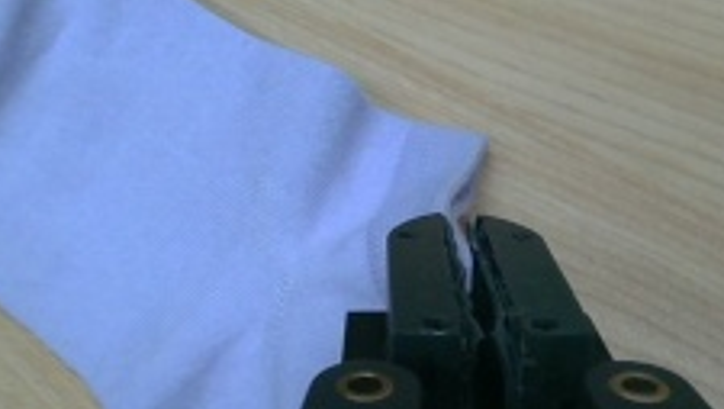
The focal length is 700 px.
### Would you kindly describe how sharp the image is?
The image is rather soft and slightly blurry, with little fine detail.

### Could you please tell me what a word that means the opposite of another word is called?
An antonym

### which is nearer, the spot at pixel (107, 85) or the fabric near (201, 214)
The fabric near (201, 214)

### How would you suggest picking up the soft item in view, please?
Pinch its edge and lift gently

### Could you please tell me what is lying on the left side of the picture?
A light blue piece of fabric

